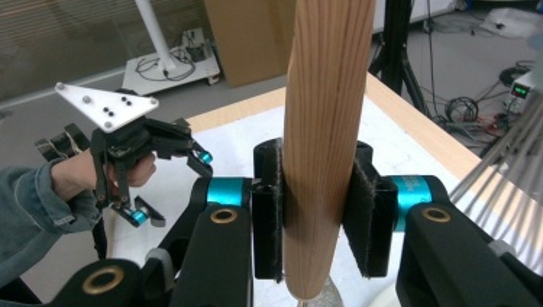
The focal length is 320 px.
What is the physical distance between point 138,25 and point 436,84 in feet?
7.033

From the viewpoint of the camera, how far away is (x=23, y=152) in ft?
6.343

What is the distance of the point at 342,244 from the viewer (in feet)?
1.329

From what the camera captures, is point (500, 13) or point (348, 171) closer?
point (348, 171)

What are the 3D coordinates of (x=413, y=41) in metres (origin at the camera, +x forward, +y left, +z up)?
(2.179, -0.997, 0.789)

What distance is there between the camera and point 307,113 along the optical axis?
75mm

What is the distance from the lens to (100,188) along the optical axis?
33.7 centimetres

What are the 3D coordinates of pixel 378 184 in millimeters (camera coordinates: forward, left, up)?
(80, -27, -8)

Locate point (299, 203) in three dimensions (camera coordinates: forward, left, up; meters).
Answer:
(0.088, -0.008, -0.014)

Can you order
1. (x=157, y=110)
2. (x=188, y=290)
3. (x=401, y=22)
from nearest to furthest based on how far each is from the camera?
(x=188, y=290)
(x=401, y=22)
(x=157, y=110)

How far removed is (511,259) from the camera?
6.3 cm

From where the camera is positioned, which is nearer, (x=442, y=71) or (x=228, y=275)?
(x=228, y=275)

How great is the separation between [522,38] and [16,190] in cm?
258.9

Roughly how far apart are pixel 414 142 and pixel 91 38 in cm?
258.9

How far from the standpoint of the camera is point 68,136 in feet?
5.505

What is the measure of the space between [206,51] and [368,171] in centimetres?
234.0

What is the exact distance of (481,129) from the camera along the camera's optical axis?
54.76 inches

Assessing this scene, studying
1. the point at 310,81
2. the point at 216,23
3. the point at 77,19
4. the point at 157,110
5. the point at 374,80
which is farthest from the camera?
the point at 77,19

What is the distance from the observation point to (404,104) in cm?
62.2

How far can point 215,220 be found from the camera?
0.067m

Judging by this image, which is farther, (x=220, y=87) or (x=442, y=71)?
(x=220, y=87)

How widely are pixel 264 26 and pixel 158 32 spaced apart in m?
0.742

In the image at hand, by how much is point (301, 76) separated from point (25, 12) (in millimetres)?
2852
